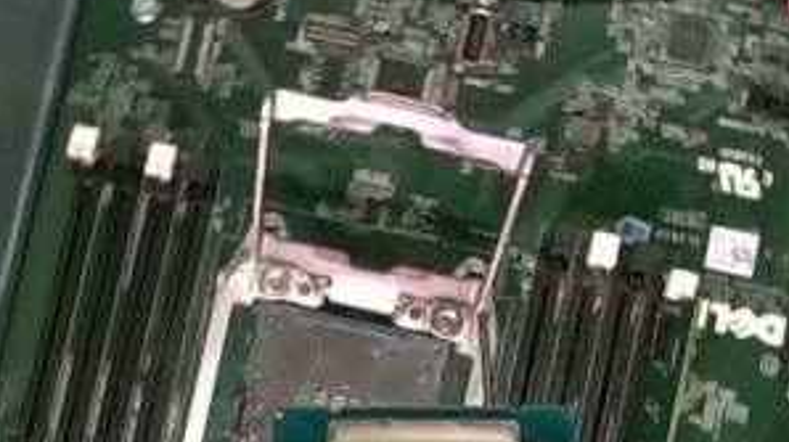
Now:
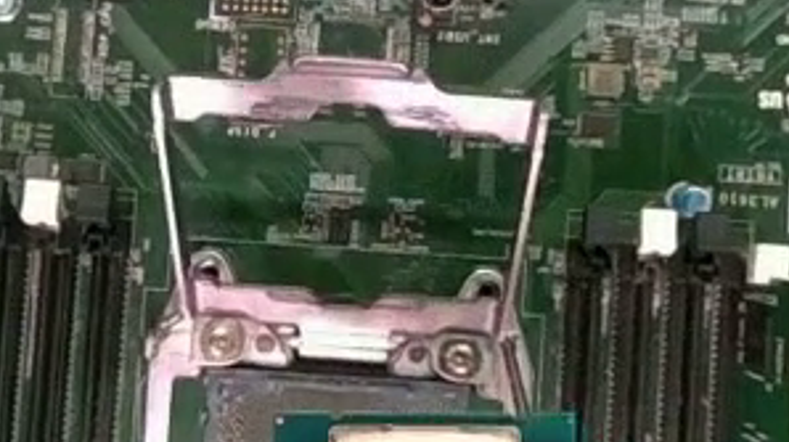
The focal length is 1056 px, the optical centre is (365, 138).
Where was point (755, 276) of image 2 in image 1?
[670, 292]
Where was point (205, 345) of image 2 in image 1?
[261, 282]
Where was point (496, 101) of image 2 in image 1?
[502, 140]
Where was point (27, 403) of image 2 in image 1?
[122, 306]
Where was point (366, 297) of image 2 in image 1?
[384, 265]
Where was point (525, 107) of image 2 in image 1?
[522, 147]
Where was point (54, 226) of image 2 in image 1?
[165, 179]
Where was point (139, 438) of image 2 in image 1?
[201, 343]
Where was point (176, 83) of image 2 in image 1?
[280, 94]
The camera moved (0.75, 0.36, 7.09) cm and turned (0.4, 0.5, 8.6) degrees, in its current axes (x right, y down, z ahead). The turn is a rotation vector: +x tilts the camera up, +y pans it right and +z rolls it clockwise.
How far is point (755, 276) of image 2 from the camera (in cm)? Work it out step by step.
In image 1: (670, 292)
Lens distortion: small
Corrected for the turn = (670, 292) rotated by (-0.4, -0.5, -8.6) degrees = (680, 253)
Disparity in x = 680 - 755 = -75 px
Pixels from centre = 680 - 365 = 315 px
Depth = (focal length * move right - pixels from centre * move ahead) / disparity = (1056 * 0.75 - 315 * 7.09) / (-75) = (792 - 2233.35) / (-75) = -1441.35 / (-75) = 19.2 cm
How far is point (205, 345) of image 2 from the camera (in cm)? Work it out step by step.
In image 1: (261, 282)
Lens distortion: small
Corrected for the turn = (261, 282) rotated by (-0.4, -0.5, -8.6) degrees = (275, 304)
Disparity in x = 275 - 205 = 70 px
Pixels from centre = 275 - 365 = -90 px
Depth = (focal length * move right - pixels from centre * move ahead) / disparity = (1056 * 0.75 - (-90) * 7.09) / 70 = (792 - (-638.1)) / 70 = 1430.1 / 70 = 20.4 cm
